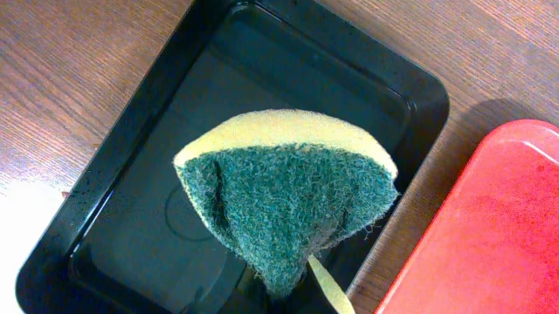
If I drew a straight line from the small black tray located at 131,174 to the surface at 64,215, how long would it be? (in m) about 0.050m
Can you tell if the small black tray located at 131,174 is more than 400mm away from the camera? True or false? false
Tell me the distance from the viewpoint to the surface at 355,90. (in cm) about 23.1cm
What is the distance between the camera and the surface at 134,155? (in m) about 0.216m
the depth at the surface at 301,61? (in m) about 0.229m
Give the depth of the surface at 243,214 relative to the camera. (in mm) about 67mm
